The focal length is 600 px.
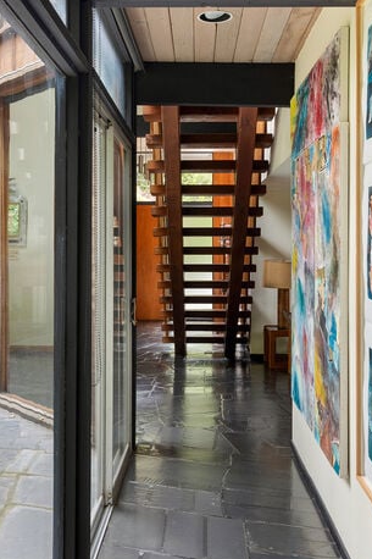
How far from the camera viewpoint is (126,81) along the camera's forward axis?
383 centimetres

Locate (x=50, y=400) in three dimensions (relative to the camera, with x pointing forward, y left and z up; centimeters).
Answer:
(230, 51, -45)

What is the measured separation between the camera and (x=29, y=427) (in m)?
2.15

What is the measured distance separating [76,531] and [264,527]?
3.71 ft

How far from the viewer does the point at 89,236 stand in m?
2.35

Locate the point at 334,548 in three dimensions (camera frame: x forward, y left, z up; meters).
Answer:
(2.86, -0.69, -1.24)

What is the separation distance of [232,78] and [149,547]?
2891 mm

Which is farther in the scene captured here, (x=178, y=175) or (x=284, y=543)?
(x=178, y=175)

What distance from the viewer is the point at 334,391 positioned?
2.70 meters

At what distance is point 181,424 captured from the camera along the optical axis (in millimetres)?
4814

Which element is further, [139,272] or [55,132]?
[139,272]

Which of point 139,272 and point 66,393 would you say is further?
point 139,272

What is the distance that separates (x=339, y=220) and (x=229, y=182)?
18.3 ft

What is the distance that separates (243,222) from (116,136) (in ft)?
8.89

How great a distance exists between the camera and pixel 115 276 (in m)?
3.46

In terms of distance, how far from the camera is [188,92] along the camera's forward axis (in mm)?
4076

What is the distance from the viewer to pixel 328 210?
111 inches

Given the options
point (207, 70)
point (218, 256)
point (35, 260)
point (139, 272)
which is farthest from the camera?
point (139, 272)

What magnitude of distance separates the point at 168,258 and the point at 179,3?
4.20m

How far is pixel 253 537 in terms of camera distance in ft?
9.81

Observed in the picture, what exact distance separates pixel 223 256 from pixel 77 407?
654cm

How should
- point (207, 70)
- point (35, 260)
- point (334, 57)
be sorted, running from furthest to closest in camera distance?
point (207, 70), point (334, 57), point (35, 260)

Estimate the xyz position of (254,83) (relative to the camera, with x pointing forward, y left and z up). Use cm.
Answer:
(403, -47, 133)
